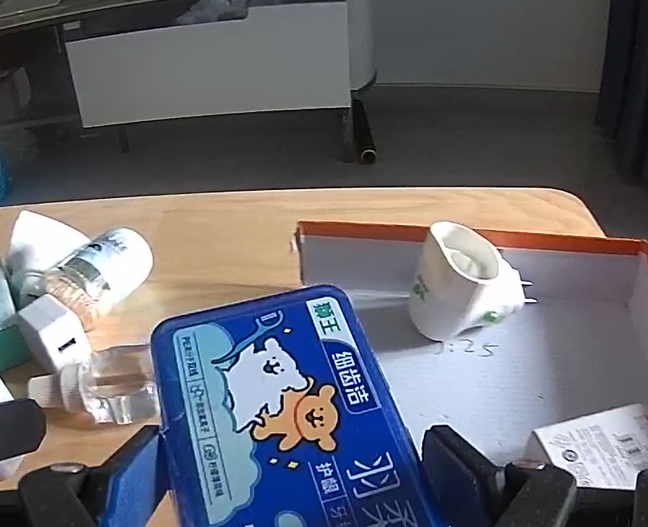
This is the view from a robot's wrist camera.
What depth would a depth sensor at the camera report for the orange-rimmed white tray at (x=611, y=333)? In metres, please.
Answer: 0.324 m
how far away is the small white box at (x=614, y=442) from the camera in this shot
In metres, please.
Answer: 0.232 m
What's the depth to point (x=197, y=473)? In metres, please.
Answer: 0.117 m
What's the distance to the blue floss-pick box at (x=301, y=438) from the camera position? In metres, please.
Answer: 0.122 m
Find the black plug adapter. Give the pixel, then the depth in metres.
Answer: not in frame
